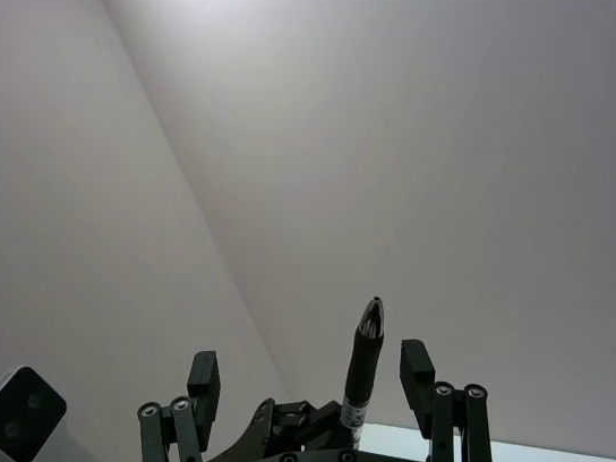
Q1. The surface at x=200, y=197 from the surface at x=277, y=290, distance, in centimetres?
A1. Approx. 26.7cm.

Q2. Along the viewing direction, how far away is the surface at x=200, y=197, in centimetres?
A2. Approx. 95.7cm.

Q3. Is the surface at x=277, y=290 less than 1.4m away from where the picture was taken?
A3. Yep.

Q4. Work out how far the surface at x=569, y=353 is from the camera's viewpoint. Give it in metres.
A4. Approx. 0.490m.

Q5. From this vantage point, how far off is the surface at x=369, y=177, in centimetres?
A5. Approx. 60.1cm.

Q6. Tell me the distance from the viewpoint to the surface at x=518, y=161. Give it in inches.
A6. Approx. 17.9in.

